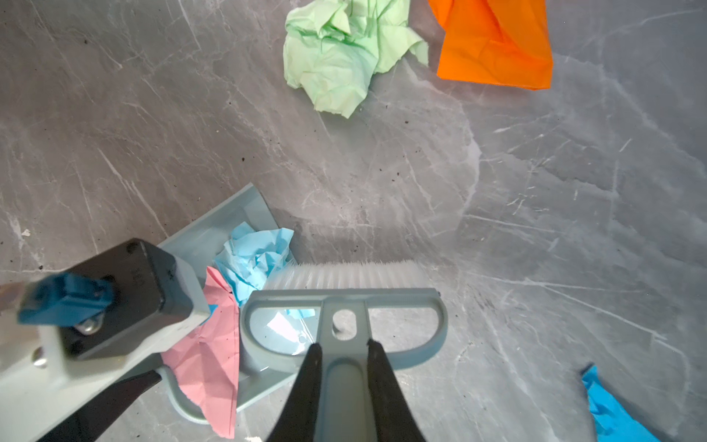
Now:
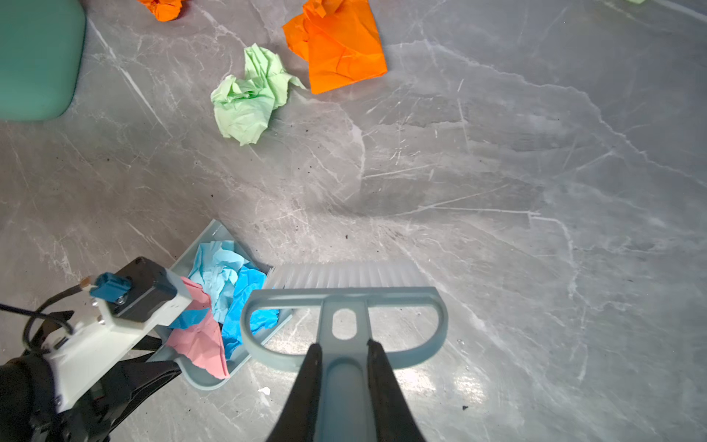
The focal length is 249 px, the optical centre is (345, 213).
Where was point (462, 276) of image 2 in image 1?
[551, 381]
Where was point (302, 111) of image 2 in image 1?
[408, 93]
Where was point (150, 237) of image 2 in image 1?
[130, 183]
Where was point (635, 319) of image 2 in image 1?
out of view
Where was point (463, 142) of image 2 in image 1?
[605, 219]
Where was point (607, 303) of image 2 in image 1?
out of view
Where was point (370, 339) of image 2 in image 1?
on the gripper
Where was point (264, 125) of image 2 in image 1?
[361, 94]
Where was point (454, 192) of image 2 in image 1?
[574, 276]
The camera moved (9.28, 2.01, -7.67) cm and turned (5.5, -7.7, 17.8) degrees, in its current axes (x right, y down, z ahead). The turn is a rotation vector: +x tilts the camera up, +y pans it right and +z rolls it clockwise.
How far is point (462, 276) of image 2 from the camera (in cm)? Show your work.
In image 1: (551, 381)
Lens distortion: small, but non-square pixels can throw off triangulation
Depth by eye ≈ 22.0 cm
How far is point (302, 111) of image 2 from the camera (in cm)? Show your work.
In image 1: (408, 93)
Lens distortion: small, but non-square pixels can throw off triangulation
Depth by eye ≈ 26.7 cm
